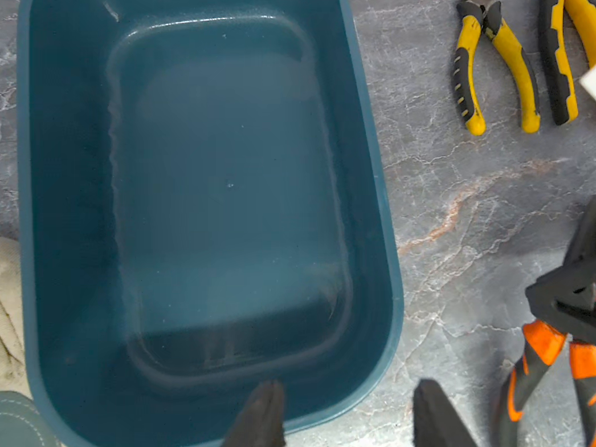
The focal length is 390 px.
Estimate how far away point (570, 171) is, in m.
0.28
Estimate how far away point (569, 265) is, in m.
0.18
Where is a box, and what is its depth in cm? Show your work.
Pixel: (65, 203)
Edges: (19, 204), (384, 183)
Apparent span = √((384 − 19)² + (204 − 183)²) = 366 px
True span ≈ 16.6 cm
Distance = focal length × true span / apparent span = 390 × 16.6 / 366 = 17.7 cm
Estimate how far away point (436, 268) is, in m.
0.26
